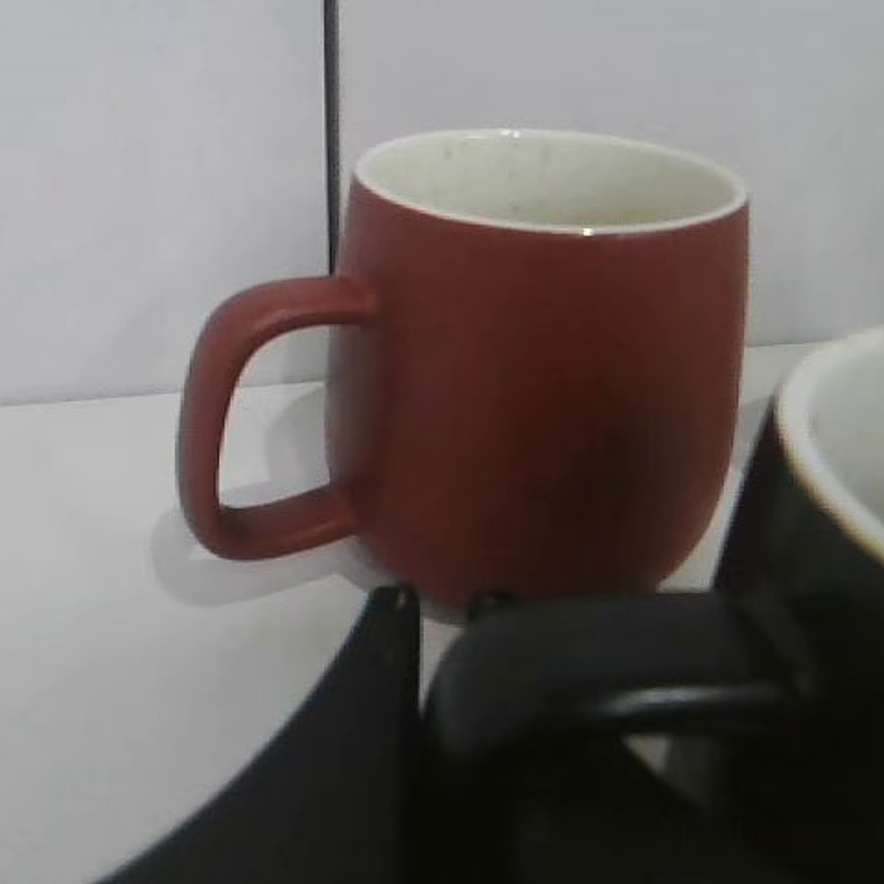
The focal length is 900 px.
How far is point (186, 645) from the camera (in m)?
0.177
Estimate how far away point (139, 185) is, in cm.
24.6
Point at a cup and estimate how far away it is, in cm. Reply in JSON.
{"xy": [533, 302], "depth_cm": 15.2}
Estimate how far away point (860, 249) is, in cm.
31.8
